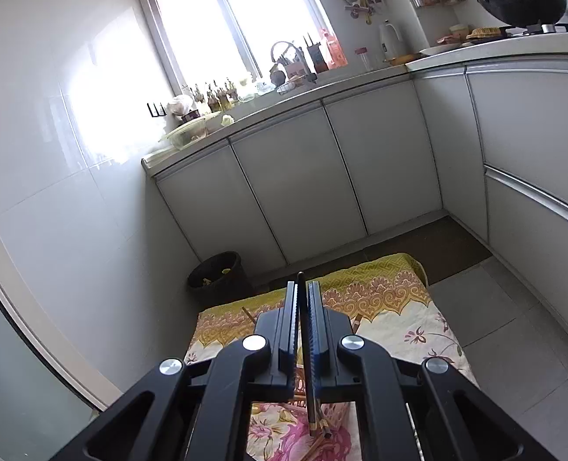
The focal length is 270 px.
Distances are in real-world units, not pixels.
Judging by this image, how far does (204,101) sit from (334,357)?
172.7 centimetres

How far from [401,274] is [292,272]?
0.76m

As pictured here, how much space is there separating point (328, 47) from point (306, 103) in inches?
27.97

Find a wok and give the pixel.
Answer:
(523, 1)

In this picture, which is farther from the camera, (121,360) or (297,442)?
(121,360)

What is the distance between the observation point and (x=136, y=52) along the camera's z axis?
1.16 meters

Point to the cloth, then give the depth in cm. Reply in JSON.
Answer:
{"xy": [401, 298], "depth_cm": 52.4}

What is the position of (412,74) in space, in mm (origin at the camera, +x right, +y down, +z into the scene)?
(509, -635, 866)

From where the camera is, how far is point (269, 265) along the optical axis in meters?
1.29

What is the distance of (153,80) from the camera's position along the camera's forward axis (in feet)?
4.33

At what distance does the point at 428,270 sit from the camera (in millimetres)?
966

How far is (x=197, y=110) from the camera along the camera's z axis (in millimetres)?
1517

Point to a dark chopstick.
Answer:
(308, 372)

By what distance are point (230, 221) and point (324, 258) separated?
1.537 feet

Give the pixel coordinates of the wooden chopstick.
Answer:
[304,457]

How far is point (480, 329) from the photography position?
629 mm

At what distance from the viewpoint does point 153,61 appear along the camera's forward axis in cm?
134.7

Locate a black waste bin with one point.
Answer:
(217, 274)

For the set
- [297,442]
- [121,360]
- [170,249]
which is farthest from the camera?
[170,249]

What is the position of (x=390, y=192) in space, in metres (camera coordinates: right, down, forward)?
(0.468, -0.166, 1.117)

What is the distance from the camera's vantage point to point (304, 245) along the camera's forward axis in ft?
4.06
